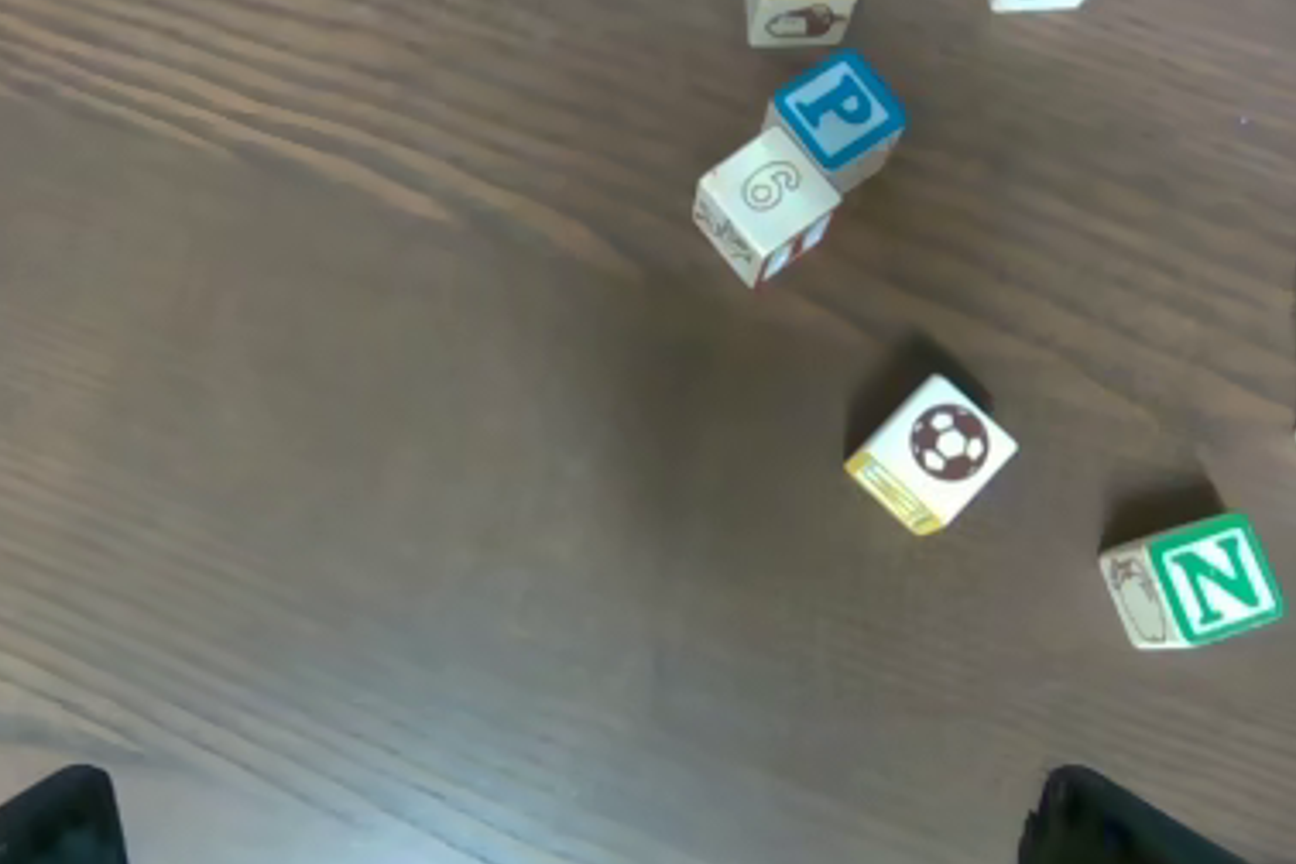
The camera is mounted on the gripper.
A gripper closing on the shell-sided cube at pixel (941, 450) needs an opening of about 38 millimeters.
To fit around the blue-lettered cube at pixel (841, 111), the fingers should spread 34 millimeters.
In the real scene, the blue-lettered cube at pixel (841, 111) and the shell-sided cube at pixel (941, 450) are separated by 104 millimeters, point to point.
